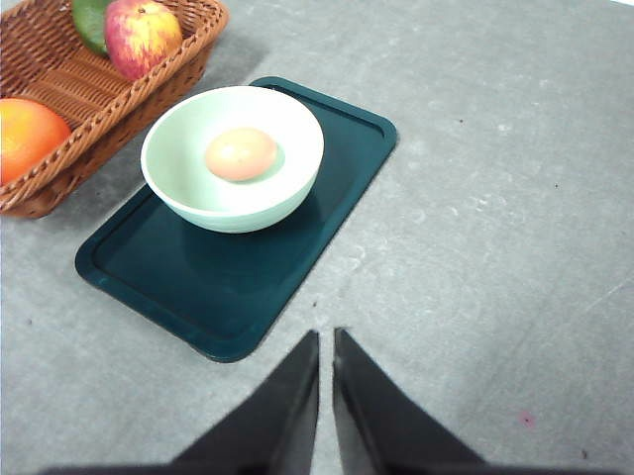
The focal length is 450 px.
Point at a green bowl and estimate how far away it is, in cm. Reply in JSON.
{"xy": [214, 203], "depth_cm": 37.3}
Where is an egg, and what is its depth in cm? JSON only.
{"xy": [243, 152], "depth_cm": 37.1}
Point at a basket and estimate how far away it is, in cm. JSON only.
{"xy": [50, 68], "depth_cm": 47.6}
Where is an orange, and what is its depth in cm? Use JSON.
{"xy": [34, 131], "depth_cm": 34.3}
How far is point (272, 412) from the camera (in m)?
0.081
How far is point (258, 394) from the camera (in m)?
0.088
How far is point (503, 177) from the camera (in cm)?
40.0
